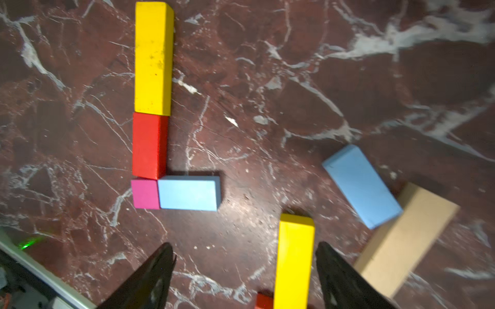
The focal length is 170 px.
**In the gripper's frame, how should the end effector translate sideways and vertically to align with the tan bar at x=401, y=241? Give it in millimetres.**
To line the gripper up with the tan bar at x=401, y=241 in its own frame, it should move 127 mm right and 36 mm down.

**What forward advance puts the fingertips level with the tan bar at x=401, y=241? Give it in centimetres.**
3.4 cm.

